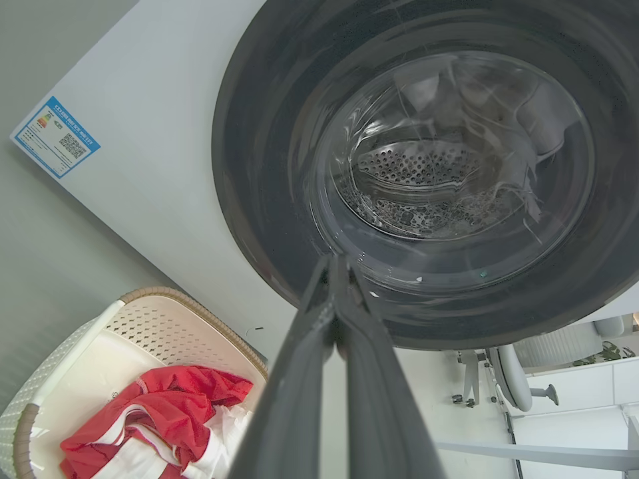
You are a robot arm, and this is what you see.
Operator: How far back from the point at (435, 24) is the point at (26, 326) along the optical axis?
Robot: ~0.100 metres.
Operator: What depth does the camera see the point at (515, 188) at?
Robot: ~0.383 metres.
Operator: Say the depth of the point at (628, 100).
Robot: ~0.269 metres.
Operator: Less than 0.2 metres from the camera: is that where the point at (518, 197) is? Yes or no?
Robot: No.
Operator: What's the depth of the point at (32, 300) in this frame?
Robot: ~0.393 metres.
Operator: What's the camera depth reading for the point at (522, 155)?
Robot: ~0.359 metres.
Operator: Estimate, in the real 3D scene, the distance from the point at (515, 188) to the point at (518, 197).
Robot: ~0.013 metres.
